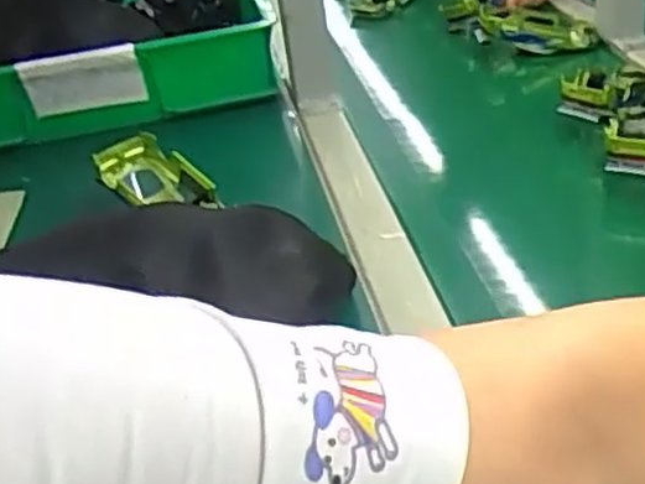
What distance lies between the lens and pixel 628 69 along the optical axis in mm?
806

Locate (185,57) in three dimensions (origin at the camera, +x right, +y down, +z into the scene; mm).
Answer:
(-125, -170, 803)

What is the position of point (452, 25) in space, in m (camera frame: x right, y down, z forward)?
(0.152, -0.253, 0.983)

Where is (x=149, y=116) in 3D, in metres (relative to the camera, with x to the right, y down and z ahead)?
(-0.161, -0.119, 0.829)

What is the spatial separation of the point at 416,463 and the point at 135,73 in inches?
23.73

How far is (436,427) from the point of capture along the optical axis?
0.276 m

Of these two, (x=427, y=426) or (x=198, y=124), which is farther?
(x=198, y=124)

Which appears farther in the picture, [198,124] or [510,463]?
[198,124]

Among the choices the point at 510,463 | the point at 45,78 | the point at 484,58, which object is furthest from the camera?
the point at 484,58

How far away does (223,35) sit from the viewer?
79.7 cm

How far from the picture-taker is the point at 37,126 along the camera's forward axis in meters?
0.807

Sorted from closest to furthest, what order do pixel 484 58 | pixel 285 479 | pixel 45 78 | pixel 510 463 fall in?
1. pixel 285 479
2. pixel 510 463
3. pixel 45 78
4. pixel 484 58

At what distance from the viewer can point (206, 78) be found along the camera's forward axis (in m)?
0.822

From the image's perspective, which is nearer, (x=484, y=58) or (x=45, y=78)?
(x=45, y=78)

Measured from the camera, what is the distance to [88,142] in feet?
2.713

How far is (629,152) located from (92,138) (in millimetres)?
483

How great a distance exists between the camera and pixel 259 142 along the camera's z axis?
2.814 ft

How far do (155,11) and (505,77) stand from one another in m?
0.414

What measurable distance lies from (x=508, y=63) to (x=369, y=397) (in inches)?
28.38

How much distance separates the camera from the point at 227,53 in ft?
2.665

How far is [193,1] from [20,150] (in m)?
0.323

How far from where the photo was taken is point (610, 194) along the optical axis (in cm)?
71.0

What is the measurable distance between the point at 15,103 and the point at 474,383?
0.620 meters
